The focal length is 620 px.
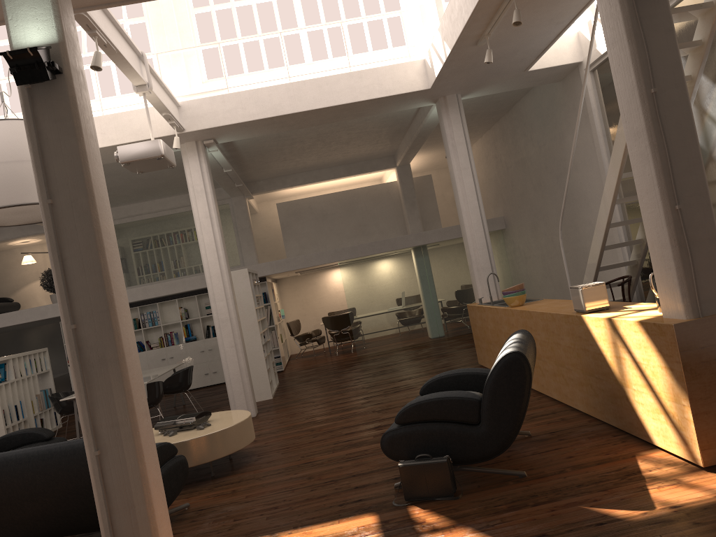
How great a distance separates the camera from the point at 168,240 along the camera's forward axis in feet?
57.1

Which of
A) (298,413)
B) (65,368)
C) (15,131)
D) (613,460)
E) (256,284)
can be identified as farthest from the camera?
(65,368)

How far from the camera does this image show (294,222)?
1801 centimetres

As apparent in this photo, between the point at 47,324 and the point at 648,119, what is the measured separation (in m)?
20.5

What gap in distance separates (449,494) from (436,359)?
26.8ft

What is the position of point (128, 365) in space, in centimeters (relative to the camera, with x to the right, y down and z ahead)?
(-174, 73, 470)

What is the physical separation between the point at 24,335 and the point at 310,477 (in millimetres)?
17551

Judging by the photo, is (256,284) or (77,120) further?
(256,284)

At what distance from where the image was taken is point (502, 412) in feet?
17.7

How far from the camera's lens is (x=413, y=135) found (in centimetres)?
1436

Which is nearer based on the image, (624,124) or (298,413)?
(624,124)

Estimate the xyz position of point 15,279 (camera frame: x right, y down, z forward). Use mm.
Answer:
(-11479, 363, 20753)

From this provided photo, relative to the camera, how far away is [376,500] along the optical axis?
563 centimetres

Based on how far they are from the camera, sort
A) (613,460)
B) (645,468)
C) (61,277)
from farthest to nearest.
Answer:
(613,460) > (645,468) > (61,277)

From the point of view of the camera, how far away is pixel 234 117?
1036cm

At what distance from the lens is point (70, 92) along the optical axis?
15.4ft

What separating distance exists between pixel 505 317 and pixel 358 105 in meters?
4.46

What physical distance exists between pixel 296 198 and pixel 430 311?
699 centimetres

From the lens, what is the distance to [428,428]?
5.59m

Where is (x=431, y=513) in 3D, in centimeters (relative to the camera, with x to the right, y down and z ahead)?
(60, 201, 508)

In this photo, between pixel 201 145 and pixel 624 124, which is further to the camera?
pixel 201 145

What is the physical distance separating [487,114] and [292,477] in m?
10.8

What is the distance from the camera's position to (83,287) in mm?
4634
